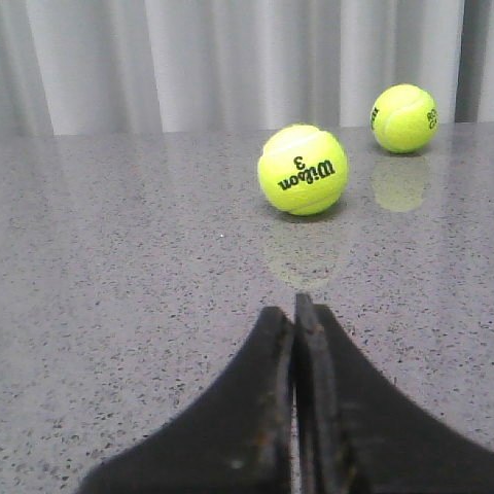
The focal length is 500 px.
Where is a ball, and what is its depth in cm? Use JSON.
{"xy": [304, 164], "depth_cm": 35.2}
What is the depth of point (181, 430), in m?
0.069
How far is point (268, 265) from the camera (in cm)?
31.9
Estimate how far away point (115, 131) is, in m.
0.683
